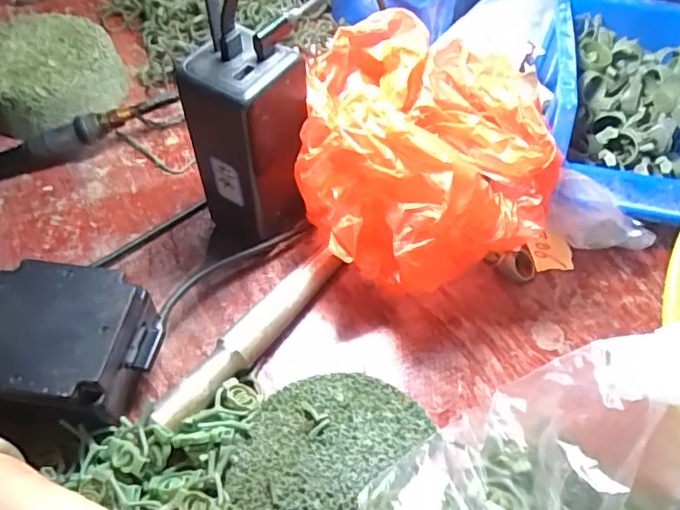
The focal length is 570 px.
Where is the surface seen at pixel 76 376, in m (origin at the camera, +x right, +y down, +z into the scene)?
(-0.128, 0.059, 0.279)

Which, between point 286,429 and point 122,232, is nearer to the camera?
point 286,429

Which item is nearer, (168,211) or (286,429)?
(286,429)

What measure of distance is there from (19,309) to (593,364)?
0.937ft

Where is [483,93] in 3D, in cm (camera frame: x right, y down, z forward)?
(8.6, -9.6, 33.9)

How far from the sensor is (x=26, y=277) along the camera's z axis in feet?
1.03

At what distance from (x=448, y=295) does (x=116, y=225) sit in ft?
0.76

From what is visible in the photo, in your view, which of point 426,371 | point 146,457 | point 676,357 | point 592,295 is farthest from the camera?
point 592,295

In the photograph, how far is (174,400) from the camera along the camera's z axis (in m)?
0.30

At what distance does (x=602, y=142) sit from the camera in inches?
15.87

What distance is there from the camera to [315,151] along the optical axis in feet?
1.04

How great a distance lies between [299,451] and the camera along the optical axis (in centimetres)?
28.6

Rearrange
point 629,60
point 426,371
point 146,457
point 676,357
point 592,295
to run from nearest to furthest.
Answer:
1. point 676,357
2. point 146,457
3. point 426,371
4. point 592,295
5. point 629,60

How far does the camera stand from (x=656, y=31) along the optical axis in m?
0.44

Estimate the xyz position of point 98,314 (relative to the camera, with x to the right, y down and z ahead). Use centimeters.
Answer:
(-12.6, 3.1, 30.1)

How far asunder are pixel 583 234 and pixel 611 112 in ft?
0.38

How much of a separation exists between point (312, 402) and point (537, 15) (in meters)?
0.37

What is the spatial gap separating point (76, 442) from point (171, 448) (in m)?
0.06

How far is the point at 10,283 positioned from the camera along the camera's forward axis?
31.4 centimetres

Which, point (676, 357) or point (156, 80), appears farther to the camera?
point (156, 80)

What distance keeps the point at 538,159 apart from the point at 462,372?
0.13 m

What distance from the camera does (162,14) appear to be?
490 mm

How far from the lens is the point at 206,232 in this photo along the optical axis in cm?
39.8
